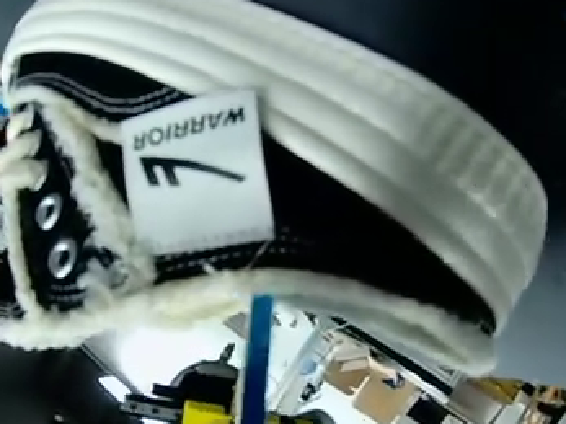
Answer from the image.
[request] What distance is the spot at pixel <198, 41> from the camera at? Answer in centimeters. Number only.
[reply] 8.1
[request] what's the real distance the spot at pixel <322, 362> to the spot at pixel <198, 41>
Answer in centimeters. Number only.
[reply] 178.0
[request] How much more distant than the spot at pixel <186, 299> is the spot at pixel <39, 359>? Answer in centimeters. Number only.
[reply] 317.8
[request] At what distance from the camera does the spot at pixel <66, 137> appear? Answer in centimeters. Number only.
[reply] 9.1
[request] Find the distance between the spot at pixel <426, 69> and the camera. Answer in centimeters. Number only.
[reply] 7.2
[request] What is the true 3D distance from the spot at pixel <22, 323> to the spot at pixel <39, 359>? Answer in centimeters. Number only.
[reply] 470.6
